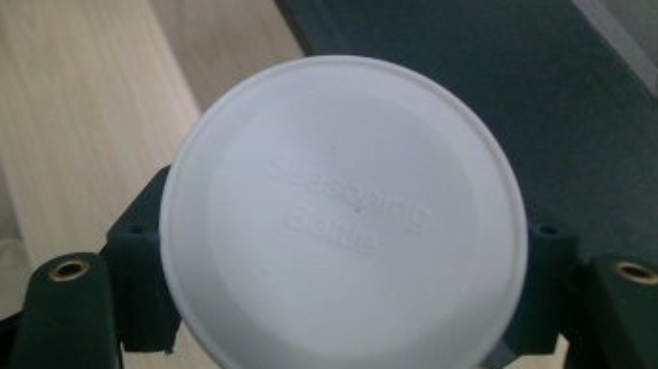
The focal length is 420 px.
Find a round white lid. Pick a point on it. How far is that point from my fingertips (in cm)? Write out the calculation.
Where the fingertips would meet: pixel (317, 184), depth ≈ 11.2 cm
Round white lid: pixel (345, 230), depth ≈ 7.7 cm
Forward = object depth - fingertip depth = 7.7 - 11.2 = -3.5 cm
Right of the fingertips ≈ 0.2 cm
Down from the fingertips ≈ 0.6 cm
Straight-line distance = √(forward² + right² + down²) = √((-3.5)² + 0.2² + 0.6²) = 3.6 cm
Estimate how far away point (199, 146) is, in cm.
8.1
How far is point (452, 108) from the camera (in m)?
0.085
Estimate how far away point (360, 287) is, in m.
0.074
